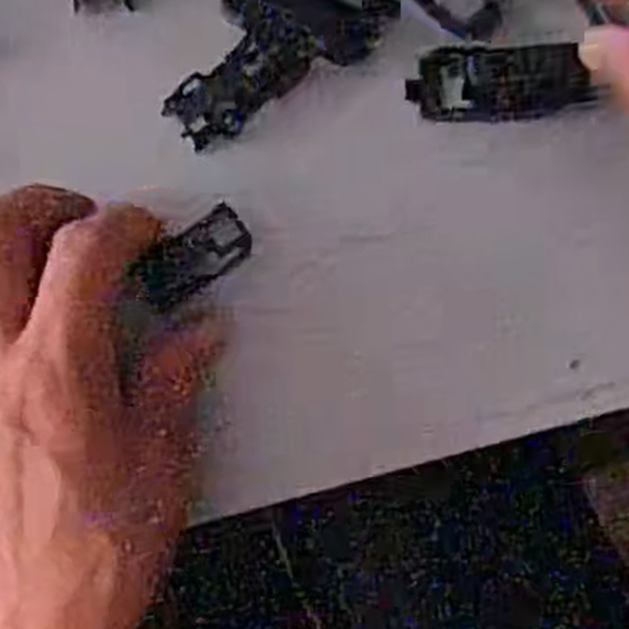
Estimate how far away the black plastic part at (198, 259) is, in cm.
32.7
